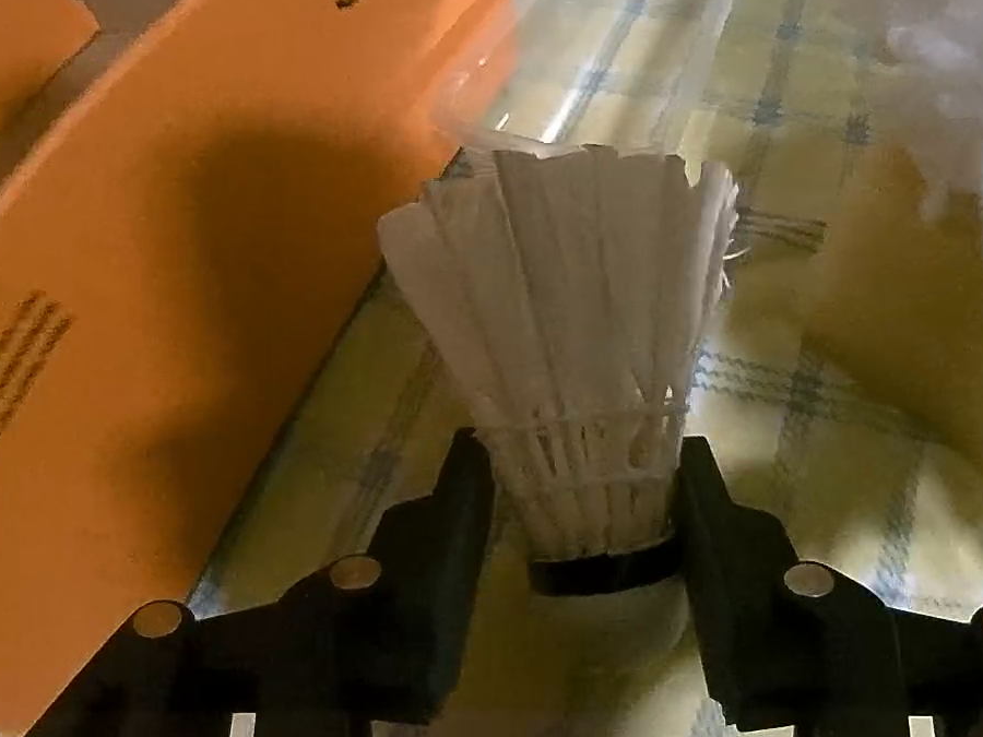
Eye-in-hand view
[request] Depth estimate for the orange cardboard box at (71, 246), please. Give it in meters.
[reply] 0.083m.
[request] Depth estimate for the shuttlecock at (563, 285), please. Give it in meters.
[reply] 0.096m.
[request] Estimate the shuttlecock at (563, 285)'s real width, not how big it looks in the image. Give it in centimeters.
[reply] 4.3cm.
